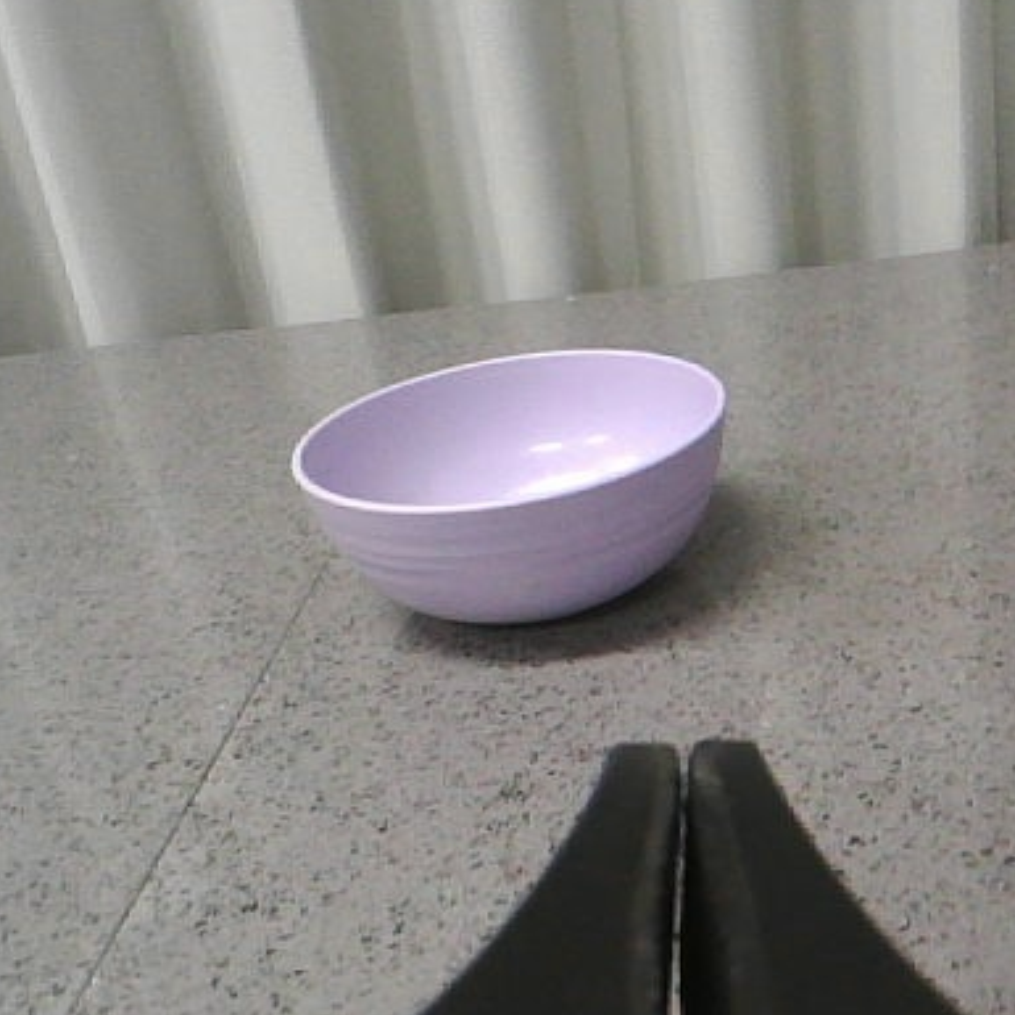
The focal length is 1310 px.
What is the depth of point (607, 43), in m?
0.747
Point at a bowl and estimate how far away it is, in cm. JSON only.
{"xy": [573, 446], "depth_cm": 46.3}
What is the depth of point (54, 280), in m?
0.812
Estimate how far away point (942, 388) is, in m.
0.554
